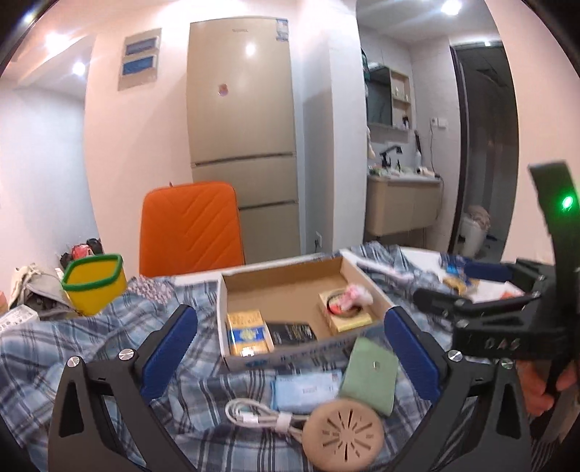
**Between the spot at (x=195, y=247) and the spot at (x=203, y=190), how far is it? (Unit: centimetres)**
17.2 centimetres

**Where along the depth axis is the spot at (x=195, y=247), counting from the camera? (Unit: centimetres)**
63.4 centimetres

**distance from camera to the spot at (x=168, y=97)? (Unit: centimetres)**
111.2 centimetres

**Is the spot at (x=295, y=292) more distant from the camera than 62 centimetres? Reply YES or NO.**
NO

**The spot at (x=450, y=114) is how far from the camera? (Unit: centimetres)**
132.8 centimetres

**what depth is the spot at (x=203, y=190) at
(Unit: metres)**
0.610 metres

